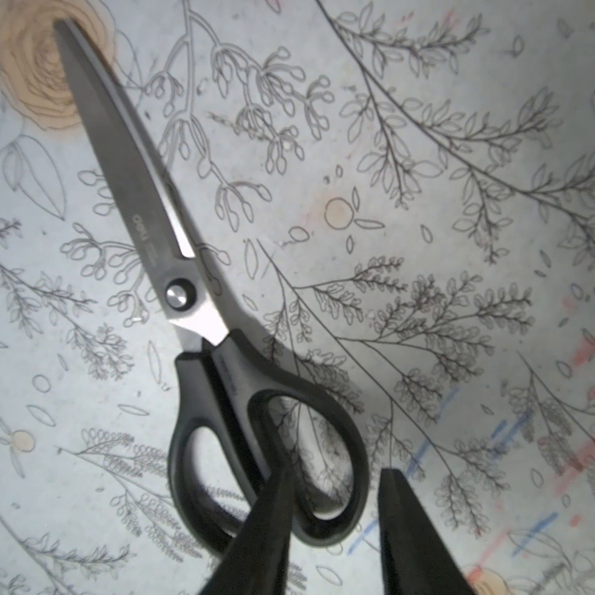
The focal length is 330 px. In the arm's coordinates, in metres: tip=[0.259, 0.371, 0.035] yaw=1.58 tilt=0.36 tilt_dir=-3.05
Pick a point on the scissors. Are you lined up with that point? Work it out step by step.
Scissors: at (228, 383)
Where the gripper would land: (338, 448)
Gap right in the image ≈ -0.035 m
Gap up in the image ≈ 0.023 m
Image right, in the arm's axes = (cos(yaw), sin(yaw)) = (cos(1.58), sin(1.58)) = (-0.009, 1.000)
Image up, in the arm's axes = (-sin(yaw), cos(yaw)) = (-1.000, -0.009)
Move = gap right × image right + gap up × image up = -0.035 × (-0.009, 1.000) + 0.023 × (-1.000, -0.009) = (-0.023, -0.035) m
New position = tip + move = (0.259, 0.371) + (-0.023, -0.035) = (0.236, 0.336) m
Distance to move = √((-0.023)² + (-0.035)²) = 0.042 m
Lined up (within 0.02 m)? 0.042 ≥ 0.02, so no
